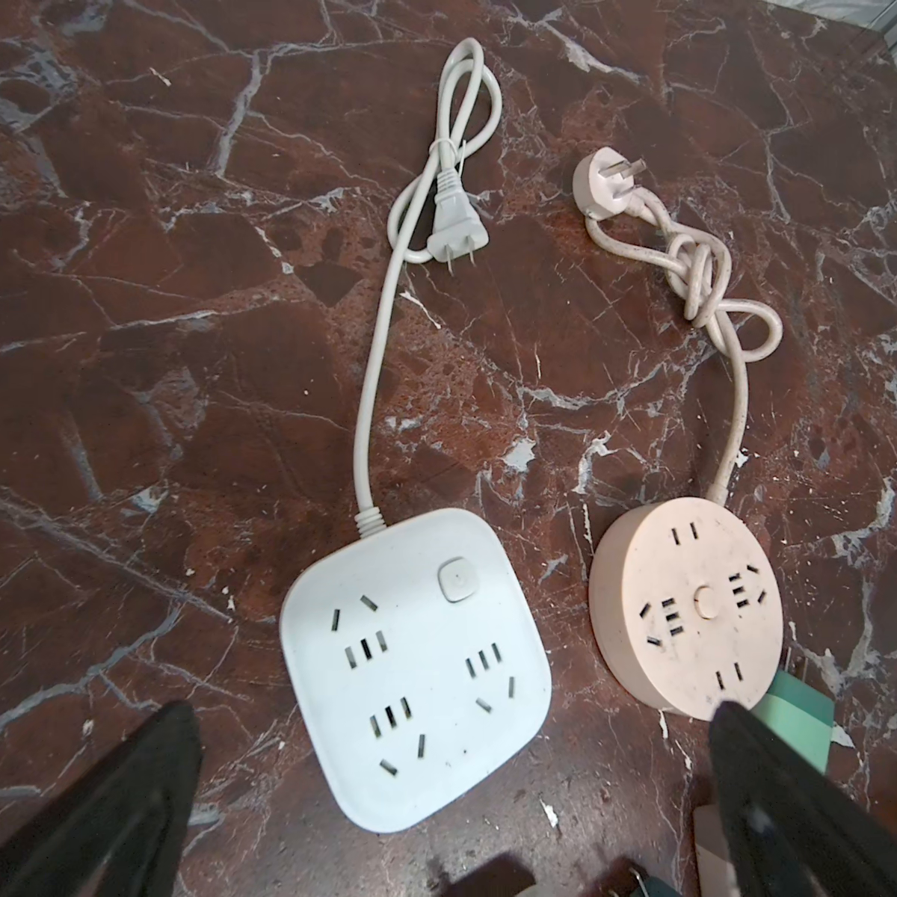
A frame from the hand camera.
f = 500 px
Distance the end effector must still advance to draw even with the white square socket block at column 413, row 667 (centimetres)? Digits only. 7.9
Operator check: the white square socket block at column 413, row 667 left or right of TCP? left
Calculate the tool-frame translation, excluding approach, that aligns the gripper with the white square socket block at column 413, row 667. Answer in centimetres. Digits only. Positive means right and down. (-1.7, 7.3)
